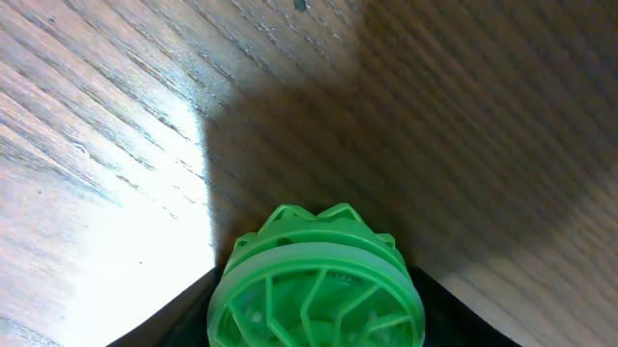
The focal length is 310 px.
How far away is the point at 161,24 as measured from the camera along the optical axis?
0.07 meters

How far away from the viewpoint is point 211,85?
72 mm

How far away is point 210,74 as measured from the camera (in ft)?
0.23

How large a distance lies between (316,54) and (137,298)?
92mm

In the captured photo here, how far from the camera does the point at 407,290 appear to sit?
0.233 ft

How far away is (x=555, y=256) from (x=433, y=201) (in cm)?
4.4

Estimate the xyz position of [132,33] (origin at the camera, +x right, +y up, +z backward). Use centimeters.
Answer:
(-3.9, 3.1, -6.7)

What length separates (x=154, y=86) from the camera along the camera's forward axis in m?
0.07

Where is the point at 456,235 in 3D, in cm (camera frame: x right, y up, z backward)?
(4.1, -1.8, -8.9)

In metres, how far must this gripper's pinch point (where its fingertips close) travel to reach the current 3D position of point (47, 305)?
0.08

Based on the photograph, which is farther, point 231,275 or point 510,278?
point 510,278

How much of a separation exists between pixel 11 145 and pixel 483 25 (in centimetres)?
11.5

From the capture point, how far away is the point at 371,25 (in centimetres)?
6.7

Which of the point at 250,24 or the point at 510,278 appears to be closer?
the point at 250,24

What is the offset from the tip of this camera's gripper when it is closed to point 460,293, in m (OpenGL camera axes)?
(0.048, -0.004, -0.003)

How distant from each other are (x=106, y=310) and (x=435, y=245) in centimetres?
10.6

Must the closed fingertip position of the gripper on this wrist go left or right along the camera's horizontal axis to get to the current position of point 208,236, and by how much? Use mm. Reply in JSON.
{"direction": "left", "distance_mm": 28}

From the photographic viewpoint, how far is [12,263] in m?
0.09

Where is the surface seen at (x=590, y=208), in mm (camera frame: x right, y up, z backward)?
(77, -10, -86)

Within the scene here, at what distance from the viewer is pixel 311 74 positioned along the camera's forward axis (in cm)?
7.1

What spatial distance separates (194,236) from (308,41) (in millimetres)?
61

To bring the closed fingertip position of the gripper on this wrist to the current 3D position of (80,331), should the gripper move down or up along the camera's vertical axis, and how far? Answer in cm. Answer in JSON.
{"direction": "down", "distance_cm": 1.9}

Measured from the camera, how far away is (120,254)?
0.09 metres

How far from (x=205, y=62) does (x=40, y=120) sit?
0.04 m
